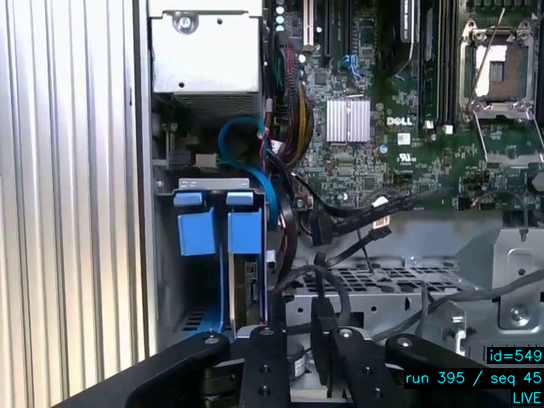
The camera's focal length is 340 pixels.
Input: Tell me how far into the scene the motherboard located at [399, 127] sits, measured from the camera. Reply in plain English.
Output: 343 millimetres.
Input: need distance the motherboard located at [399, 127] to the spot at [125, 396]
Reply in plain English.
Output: Best guess: 336 millimetres.
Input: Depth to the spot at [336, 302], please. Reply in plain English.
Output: It's 273 millimetres away.
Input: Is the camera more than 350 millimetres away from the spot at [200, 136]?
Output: No.
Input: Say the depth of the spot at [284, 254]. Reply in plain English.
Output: Roughly 264 millimetres from the viewpoint.
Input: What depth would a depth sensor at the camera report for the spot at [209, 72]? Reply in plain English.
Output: It's roughly 195 millimetres from the lens.
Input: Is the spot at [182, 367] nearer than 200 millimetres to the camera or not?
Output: Yes.
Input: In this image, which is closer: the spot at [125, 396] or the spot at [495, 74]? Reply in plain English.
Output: The spot at [125, 396] sits closer.
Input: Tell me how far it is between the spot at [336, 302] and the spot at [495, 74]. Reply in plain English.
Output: Straight line: 285 millimetres.
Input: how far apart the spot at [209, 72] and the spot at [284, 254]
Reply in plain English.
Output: 142 millimetres
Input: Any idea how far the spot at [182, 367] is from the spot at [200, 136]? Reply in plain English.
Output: ~203 millimetres
